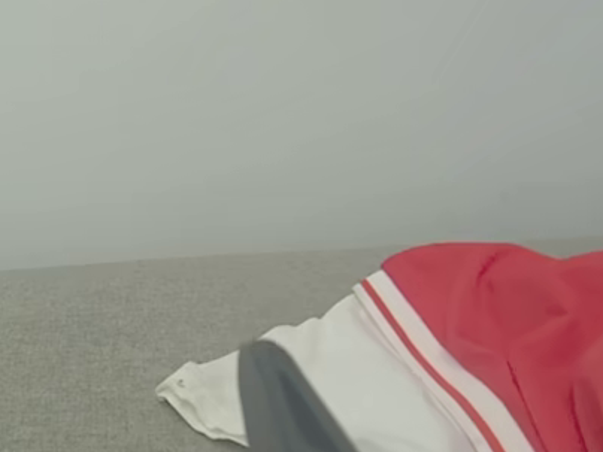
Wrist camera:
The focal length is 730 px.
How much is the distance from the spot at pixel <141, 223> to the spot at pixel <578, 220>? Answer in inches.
Roughly 15.4 inches
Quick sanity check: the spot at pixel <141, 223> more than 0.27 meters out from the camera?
Yes
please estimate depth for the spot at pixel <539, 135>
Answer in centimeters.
Roughly 68.4 centimeters
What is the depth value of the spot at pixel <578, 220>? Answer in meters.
Roughly 0.724 meters
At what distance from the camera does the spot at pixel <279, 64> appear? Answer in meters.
Roughly 0.605 meters
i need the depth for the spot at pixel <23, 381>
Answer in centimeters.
Roughly 31.5 centimeters
